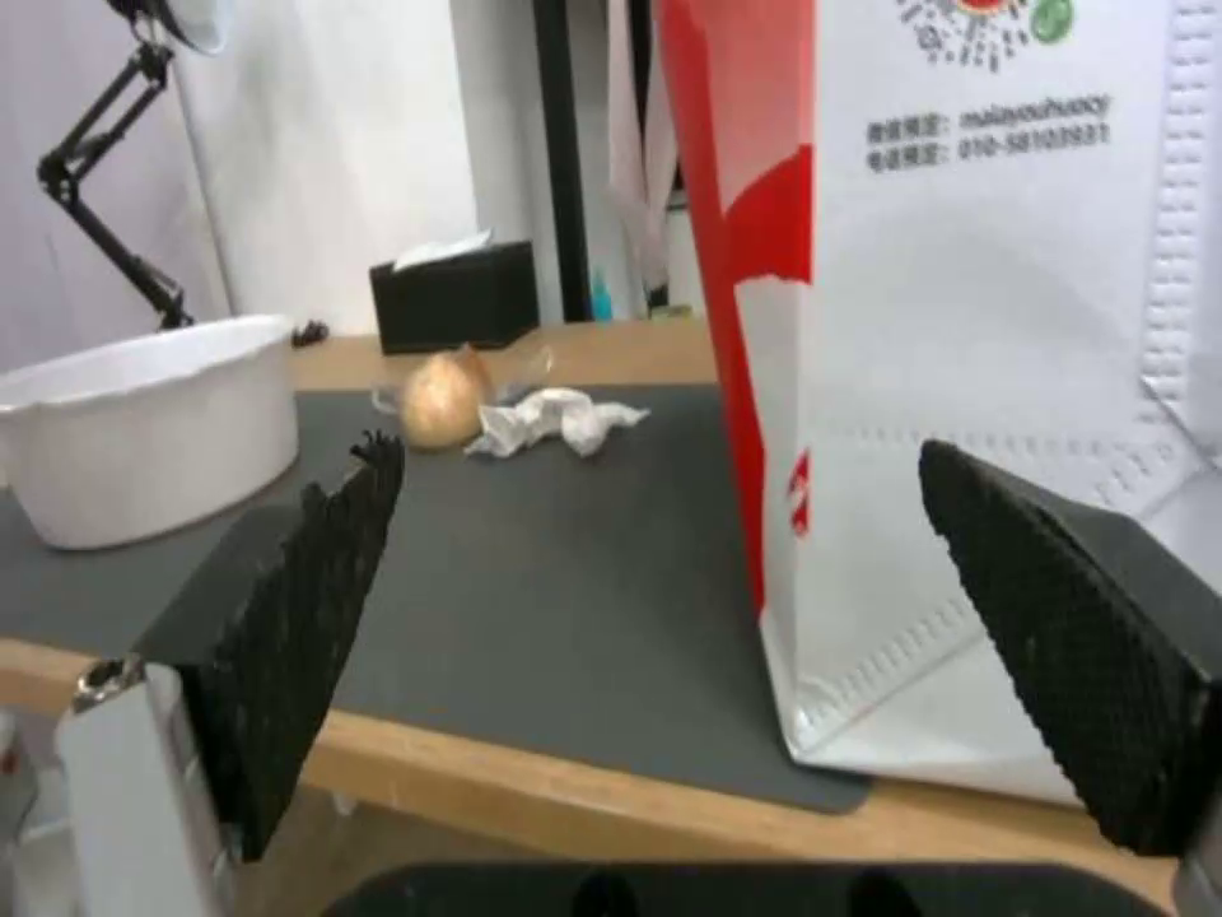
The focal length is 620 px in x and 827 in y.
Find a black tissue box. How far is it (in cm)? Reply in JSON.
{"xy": [477, 297], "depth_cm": 84.9}
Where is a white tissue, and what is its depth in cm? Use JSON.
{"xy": [567, 412], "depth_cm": 51.0}
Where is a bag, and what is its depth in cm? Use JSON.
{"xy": [956, 212], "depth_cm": 17.3}
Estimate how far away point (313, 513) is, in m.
0.093
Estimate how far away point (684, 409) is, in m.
0.549
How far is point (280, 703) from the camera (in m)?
0.081
